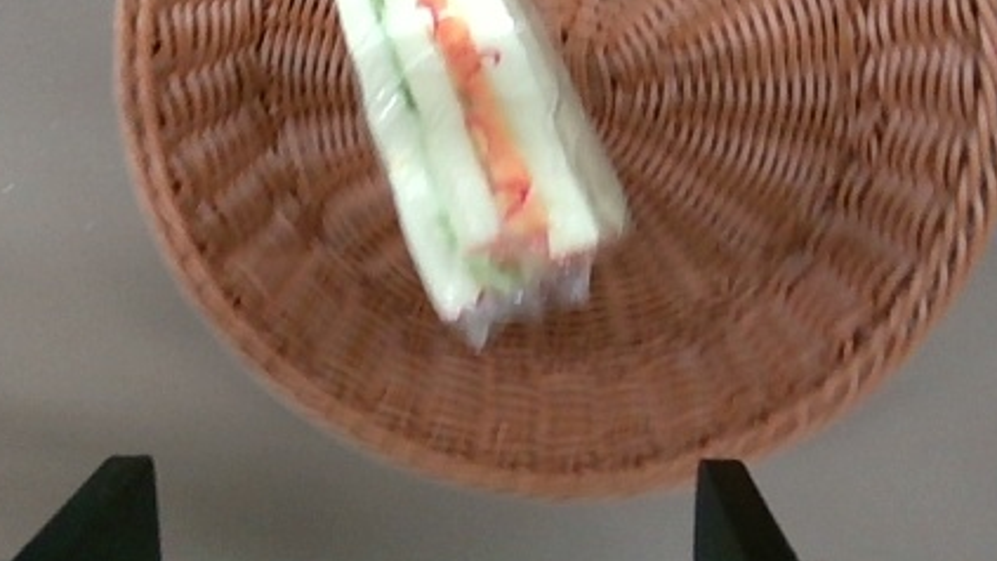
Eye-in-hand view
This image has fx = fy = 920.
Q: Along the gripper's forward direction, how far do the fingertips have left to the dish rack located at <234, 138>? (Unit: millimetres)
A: Dish rack not visible
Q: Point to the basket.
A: <823, 50>
